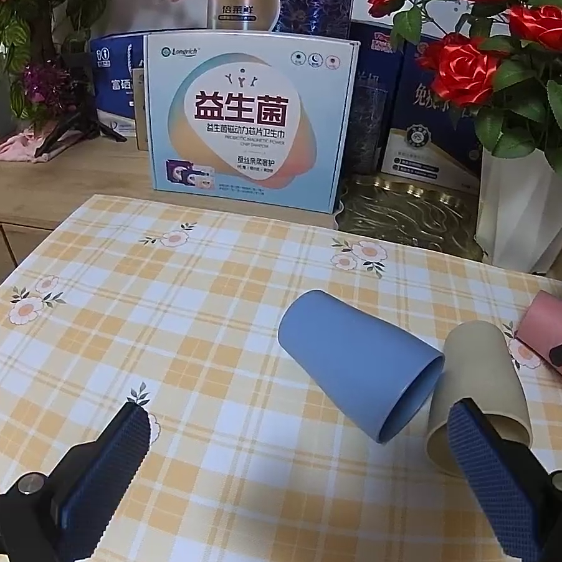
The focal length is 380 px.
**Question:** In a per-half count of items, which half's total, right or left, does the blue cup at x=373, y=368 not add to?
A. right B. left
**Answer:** B. left

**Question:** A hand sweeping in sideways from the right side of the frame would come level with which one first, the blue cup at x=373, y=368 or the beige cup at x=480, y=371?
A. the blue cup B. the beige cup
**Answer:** B. the beige cup

